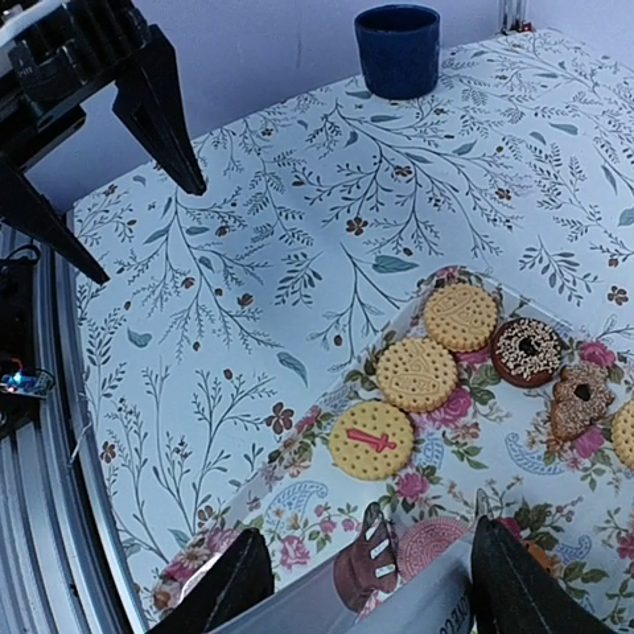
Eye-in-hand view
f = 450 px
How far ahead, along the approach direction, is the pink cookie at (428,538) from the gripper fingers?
8.4 cm
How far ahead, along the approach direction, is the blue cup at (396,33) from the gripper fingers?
39.6 cm
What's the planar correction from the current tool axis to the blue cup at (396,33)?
right 2.9 cm, up 17.3 cm
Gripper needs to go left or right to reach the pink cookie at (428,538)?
right
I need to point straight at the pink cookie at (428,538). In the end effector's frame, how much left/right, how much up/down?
right 3.1 cm, down 11.3 cm
